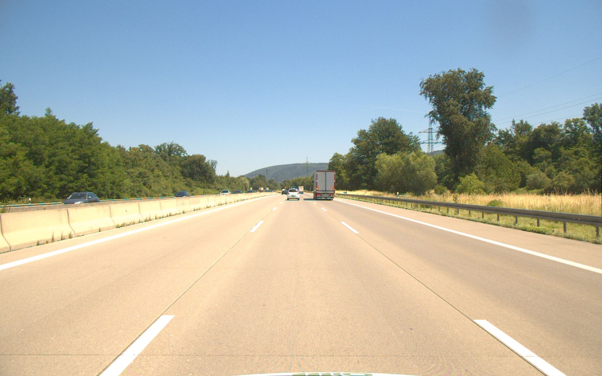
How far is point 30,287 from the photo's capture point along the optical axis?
7.64 m

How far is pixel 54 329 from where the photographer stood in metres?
5.46

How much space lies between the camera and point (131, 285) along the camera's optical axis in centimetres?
788

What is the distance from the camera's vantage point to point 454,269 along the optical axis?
32.0 ft

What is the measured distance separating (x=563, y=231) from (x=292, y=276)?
1271cm

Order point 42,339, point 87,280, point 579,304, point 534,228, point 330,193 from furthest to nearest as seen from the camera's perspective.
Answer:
point 330,193, point 534,228, point 87,280, point 579,304, point 42,339

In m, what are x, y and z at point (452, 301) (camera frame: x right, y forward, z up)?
(2.01, 6.93, -1.53)

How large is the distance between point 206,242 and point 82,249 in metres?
3.24

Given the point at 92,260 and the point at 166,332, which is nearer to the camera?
the point at 166,332

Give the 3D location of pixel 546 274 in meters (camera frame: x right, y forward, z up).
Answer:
(4.37, 9.19, -1.56)

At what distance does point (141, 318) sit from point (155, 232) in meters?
11.3

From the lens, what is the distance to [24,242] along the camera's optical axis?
1245cm

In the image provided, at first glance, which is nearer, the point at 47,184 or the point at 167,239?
the point at 167,239

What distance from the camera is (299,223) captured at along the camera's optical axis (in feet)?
71.5

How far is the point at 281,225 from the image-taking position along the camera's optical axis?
20.7 m

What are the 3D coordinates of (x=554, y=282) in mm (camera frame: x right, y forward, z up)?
(4125, 8411, -1547)

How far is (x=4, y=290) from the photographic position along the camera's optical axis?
739 centimetres

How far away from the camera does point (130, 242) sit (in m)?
14.2

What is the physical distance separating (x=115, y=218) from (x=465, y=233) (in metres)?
12.9

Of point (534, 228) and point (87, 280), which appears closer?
point (87, 280)

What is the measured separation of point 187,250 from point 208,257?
60.7 inches

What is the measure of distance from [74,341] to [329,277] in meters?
4.59

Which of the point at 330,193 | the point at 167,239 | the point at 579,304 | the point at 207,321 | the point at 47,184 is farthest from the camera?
the point at 330,193
